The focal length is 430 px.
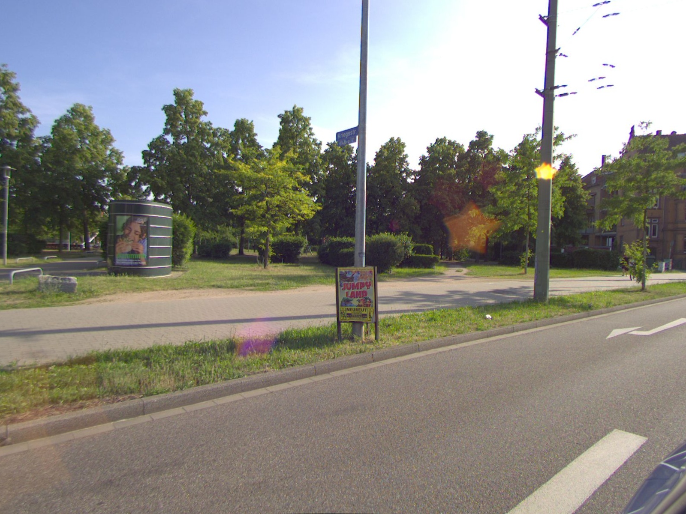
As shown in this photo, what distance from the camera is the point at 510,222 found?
2520 cm

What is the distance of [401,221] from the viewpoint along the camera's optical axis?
3935 centimetres

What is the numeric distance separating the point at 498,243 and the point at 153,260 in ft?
158

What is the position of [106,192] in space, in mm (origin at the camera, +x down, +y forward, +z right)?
(-5897, 39865, -22454)

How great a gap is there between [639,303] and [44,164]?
1515 inches

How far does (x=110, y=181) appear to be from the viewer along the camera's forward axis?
128ft

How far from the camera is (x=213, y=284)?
13.5 m

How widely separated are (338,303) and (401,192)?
34.4 meters

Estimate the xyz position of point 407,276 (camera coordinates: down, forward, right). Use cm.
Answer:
(91, 2082, 314)

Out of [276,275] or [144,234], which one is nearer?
[144,234]

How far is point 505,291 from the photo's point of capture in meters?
15.4

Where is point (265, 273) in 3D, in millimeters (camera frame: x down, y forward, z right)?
(687, 19040, -3504)

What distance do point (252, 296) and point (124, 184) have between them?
101ft

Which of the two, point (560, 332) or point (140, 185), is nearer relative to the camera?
point (560, 332)

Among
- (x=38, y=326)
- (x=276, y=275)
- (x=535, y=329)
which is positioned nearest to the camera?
(x=38, y=326)

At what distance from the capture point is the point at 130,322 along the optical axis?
7276 millimetres

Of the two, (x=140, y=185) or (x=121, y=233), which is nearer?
(x=121, y=233)

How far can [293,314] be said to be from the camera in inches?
347

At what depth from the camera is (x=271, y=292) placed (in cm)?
1206

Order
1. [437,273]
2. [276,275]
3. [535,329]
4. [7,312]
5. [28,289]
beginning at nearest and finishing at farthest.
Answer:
[7,312] → [535,329] → [28,289] → [276,275] → [437,273]

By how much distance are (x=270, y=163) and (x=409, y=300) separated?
1459cm

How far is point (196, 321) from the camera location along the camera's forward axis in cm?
762

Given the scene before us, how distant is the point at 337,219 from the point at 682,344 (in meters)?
39.7
